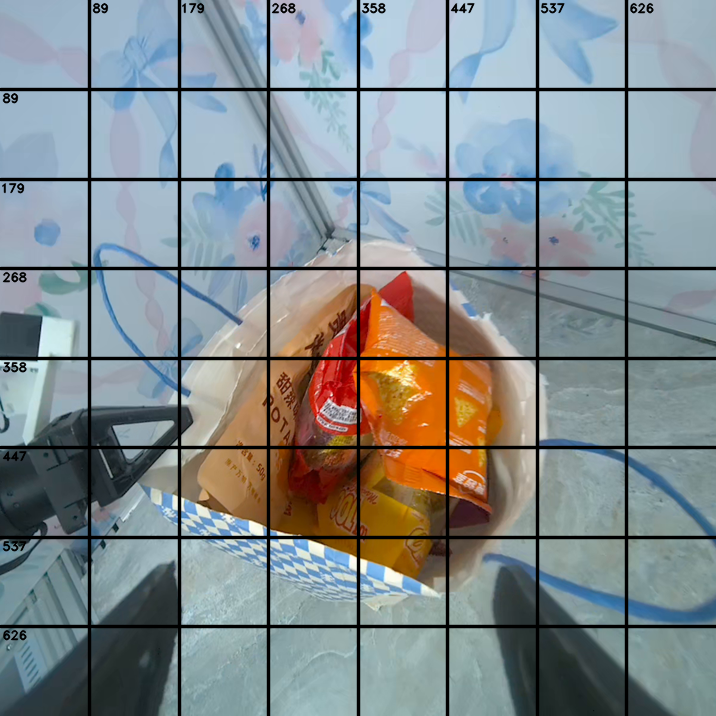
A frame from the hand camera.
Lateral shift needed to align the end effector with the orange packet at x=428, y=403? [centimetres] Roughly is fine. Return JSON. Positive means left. {"left_cm": -6}
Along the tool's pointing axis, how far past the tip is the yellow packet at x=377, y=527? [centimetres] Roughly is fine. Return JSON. {"value_cm": 17}
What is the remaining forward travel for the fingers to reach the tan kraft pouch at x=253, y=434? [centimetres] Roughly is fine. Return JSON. {"value_cm": 20}
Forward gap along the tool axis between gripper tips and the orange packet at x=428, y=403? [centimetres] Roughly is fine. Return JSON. {"value_cm": 18}
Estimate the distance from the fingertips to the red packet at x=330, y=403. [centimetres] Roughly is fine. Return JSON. {"value_cm": 24}
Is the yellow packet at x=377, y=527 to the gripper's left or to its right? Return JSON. {"value": "right"}
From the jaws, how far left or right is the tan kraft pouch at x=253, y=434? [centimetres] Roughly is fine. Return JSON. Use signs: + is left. {"left_cm": 7}
